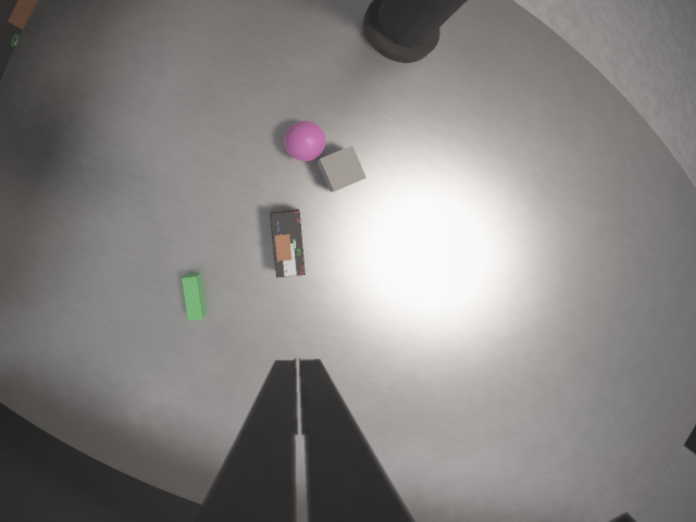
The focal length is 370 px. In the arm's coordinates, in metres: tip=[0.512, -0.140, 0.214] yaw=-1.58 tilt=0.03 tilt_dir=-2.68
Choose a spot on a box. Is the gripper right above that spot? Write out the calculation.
Box: at (287, 243)
Where the gripper would land: (290, 249)
Error right in the image ≈ -0.003 m
Error up in the image ≈ 0.007 m
Image right, in the arm's axes = (cos(yaw), sin(yaw)) = (cos(-1.58), sin(-1.58)) = (-0.009, -1.000)
Image up, in the arm's axes = (-sin(yaw), cos(yaw)) = (1.000, -0.009)
Move = error right × image right + error up × image up = -0.003 × (-0.009, -1.000) + 0.007 × (1.000, -0.009) = (0.007, 0.003) m
Target = tip + move = (0.512, -0.140) + (0.007, 0.003) = (0.519, -0.137) m
Distance to move = √(0.007² + 0.003²) = 0.008 m
Lined up (within 0.02 m)? 0.008 < 0.02, so yes
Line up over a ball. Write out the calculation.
Ball: at (305, 140)
Where the gripper would land: (290, 249)
Error right in the image ≈ 0.017 m
Error up in the image ≈ 0.109 m
Image right, in the arm's axes = (cos(yaw), sin(yaw)) = (cos(-1.58), sin(-1.58)) = (-0.009, -1.000)
Image up, in the arm's axes = (-sin(yaw), cos(yaw)) = (1.000, -0.009)
Move = error right × image right + error up × image up = 0.017 × (-0.009, -1.000) + 0.109 × (1.000, -0.009) = (0.109, -0.018) m
Target = tip + move = (0.512, -0.140) + (0.109, -0.018) = (0.621, -0.158) m
Distance to move = √(0.109² + (-0.018)²) = 0.110 m
Lined up before the move (within 0.02 m)? 0.110 ≥ 0.02, so no
